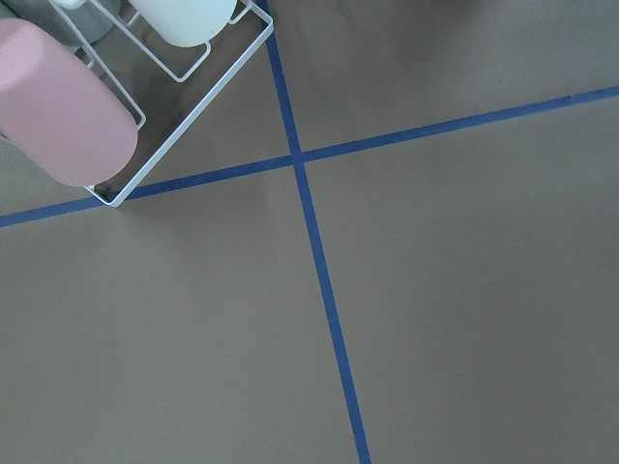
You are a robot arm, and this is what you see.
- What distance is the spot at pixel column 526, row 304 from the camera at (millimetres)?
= 406
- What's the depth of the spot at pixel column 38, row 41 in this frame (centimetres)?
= 25.8
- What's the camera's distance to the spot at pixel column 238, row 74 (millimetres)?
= 420
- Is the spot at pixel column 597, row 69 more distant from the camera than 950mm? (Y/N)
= N
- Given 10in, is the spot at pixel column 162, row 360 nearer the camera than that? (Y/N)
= N
